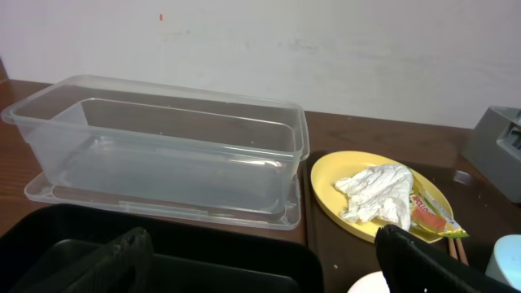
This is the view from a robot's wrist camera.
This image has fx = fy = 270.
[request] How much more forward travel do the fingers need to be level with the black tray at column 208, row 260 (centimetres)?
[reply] Looks like 11.3 cm.
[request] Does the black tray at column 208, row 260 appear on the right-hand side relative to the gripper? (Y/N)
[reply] N
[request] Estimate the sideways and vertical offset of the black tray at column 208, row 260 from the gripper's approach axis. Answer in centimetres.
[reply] Shift 5.3 cm to the left and 14.2 cm down.
